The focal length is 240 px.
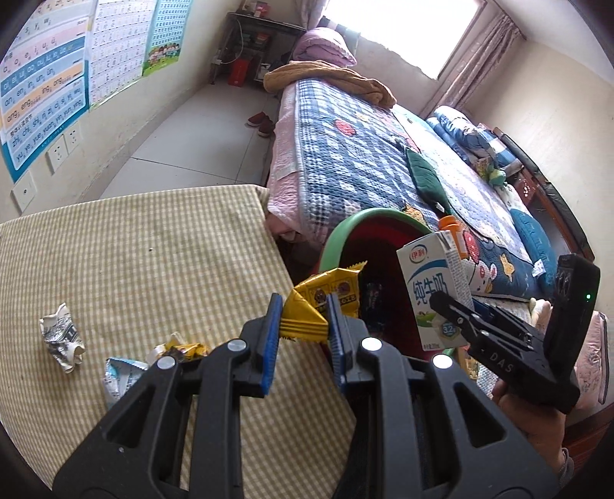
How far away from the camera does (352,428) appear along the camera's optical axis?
9.26 inches

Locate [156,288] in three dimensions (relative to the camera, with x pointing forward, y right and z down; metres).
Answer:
(0.255, -0.191, 0.061)

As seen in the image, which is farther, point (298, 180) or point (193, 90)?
point (193, 90)

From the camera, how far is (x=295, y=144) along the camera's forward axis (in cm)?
52.1

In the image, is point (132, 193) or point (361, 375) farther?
point (132, 193)

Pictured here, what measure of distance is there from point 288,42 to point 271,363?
256.8 centimetres

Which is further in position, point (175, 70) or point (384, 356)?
point (175, 70)

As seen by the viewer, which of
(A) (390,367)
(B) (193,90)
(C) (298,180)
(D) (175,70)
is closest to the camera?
(A) (390,367)

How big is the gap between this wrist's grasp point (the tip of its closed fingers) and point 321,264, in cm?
12.4

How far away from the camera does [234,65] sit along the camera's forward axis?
1648mm

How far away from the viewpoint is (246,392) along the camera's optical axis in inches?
2.48

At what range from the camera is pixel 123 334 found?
0.665 feet

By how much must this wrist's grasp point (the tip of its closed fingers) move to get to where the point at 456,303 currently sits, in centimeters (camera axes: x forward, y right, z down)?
(3.5, 12.9, 1.9)

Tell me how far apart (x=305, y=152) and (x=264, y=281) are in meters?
0.303

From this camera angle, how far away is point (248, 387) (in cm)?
6.2

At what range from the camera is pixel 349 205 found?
407mm

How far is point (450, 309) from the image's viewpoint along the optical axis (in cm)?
16.6

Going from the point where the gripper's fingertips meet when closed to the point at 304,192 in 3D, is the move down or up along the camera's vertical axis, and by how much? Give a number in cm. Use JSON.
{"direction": "up", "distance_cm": 11.7}

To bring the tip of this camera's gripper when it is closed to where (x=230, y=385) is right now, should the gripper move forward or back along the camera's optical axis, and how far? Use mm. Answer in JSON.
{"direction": "back", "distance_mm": 74}

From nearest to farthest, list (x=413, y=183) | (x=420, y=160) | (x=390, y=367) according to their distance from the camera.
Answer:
(x=390, y=367) < (x=413, y=183) < (x=420, y=160)

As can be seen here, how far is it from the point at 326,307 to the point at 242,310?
20.7 centimetres

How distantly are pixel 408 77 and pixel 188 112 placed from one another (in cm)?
228.9

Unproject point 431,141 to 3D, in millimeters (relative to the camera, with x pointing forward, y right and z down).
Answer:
(1247, 797, -629)

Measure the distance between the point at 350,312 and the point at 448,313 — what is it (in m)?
0.108

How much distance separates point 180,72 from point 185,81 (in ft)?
0.446

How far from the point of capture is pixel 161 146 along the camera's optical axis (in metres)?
1.029

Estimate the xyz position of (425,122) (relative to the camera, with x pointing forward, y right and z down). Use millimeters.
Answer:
(1694, 1052, -1037)
